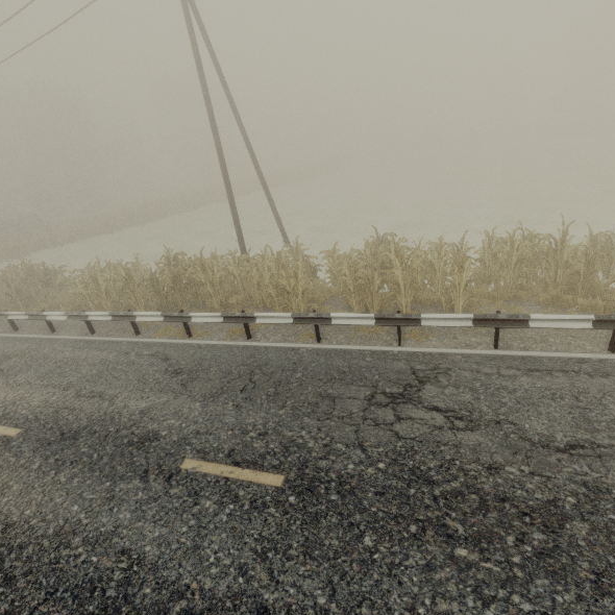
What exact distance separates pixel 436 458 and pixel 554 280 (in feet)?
21.6

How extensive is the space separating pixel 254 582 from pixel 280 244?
1807 cm

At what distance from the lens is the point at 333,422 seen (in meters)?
5.74

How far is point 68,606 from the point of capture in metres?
3.99

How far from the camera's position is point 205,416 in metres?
6.41

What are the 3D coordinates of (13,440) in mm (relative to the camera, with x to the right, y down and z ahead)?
(-5805, 2613, 6722)

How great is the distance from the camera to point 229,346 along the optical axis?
28.9 ft

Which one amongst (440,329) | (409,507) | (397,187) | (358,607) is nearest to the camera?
(358,607)

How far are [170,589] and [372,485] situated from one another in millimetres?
2685

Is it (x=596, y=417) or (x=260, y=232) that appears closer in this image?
(x=596, y=417)

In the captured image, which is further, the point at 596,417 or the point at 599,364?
the point at 599,364

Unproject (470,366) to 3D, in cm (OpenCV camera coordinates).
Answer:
(320, 115, 653)

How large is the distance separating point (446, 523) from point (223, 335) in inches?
286

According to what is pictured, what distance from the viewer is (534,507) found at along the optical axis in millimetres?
4011

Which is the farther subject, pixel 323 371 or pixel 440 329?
pixel 440 329

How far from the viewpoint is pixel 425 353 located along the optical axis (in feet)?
23.5

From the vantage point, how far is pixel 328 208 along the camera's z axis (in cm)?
2782

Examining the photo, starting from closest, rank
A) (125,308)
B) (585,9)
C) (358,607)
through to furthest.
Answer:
(358,607) < (125,308) < (585,9)

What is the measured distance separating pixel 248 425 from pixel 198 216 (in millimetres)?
34175

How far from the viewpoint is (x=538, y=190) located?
22.5 m

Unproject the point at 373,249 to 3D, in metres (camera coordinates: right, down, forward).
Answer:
(2.31, -2.03, 11.54)
